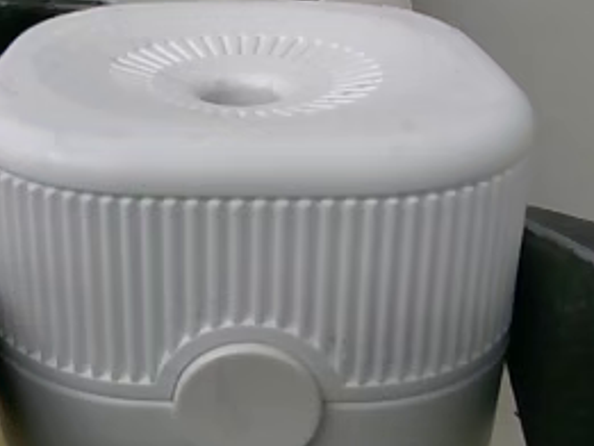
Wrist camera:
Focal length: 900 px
**Along the viewing direction, how far away is the point at (367, 94)?
A: 2.2 inches B: 3.5 inches C: 1.4 inches**
B

**Give me the direct distance from the heater at pixel (246, 246) to the point at (14, 187).**
0.8 inches

**Let me know how far beyond the heater at pixel (246, 246) the point at (331, 62) sits along the viewing direction.
A: 3.5 inches B: 0.5 inches C: 1.8 inches D: 1.0 inches**
D

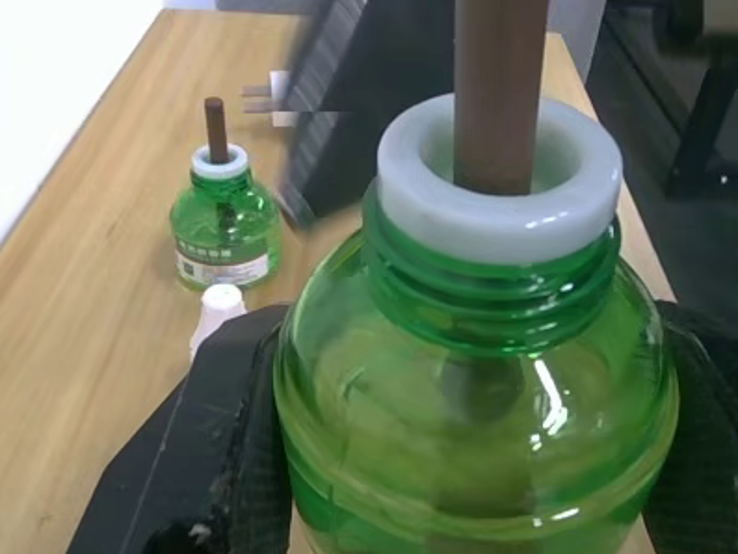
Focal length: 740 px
**Along the viewing direction, how far away is the point at (251, 439)?
A: 2.6 inches B: 4.3 inches**
A

**Give me the direct distance from the green liquid bottle at pixel (473, 408) to the point at (564, 489).**
0.5 inches

